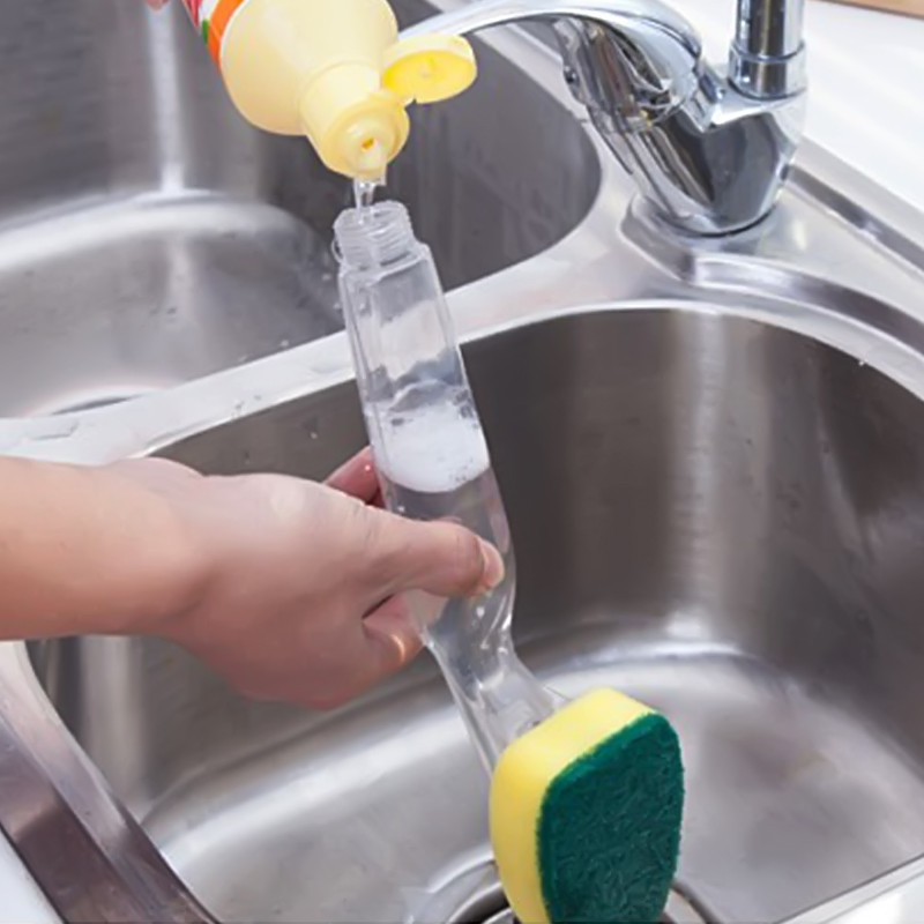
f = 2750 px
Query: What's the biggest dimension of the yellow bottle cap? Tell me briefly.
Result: around 0.027 meters
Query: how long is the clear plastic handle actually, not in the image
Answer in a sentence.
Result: That's around 0.179 meters.
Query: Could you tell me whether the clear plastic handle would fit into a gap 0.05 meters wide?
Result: Yes.
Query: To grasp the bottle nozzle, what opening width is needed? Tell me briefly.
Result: About 0.027 meters, judging by the image.
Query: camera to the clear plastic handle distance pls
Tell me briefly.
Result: 0.869 meters, roughly.
